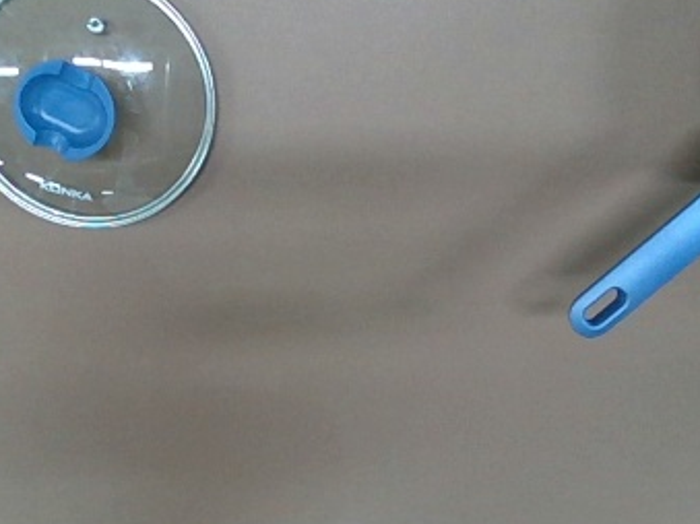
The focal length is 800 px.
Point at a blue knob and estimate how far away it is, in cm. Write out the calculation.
Location: (62, 106)
Edge pixels: (18, 87), (112, 131)
Apparent size = √((112 − 18)² + (131 − 87)²) = 104 px
Real size ≈ 5.9 cm
Distance = focal length × real size ÷ apparent size = 800 × 5.9 ÷ 104 = 45.4 cm
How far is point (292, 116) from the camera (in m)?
0.535
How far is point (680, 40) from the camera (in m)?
0.523
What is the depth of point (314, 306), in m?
0.580
